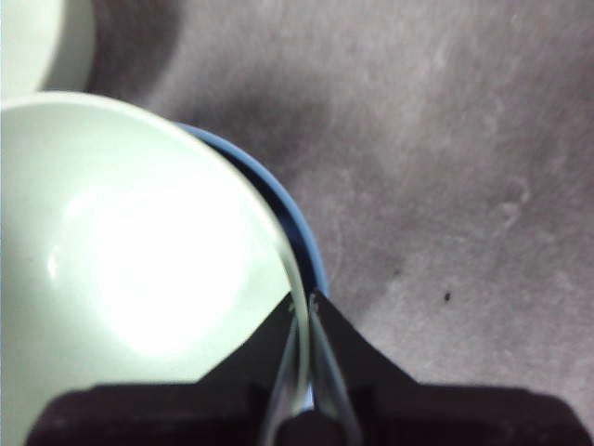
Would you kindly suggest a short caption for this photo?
Gripper holding a pale dish's rim
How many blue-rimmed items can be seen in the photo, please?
Just one
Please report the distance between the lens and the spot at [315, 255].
Close to 18.2 centimetres.
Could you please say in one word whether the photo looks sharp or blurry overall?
Blurry
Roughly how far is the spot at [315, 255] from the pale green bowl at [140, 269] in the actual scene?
Around 7.1 centimetres.
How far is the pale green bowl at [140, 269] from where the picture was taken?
That's 16.3 centimetres.
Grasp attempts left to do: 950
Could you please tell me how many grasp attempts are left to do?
There are 950 grasp attempts left to do.
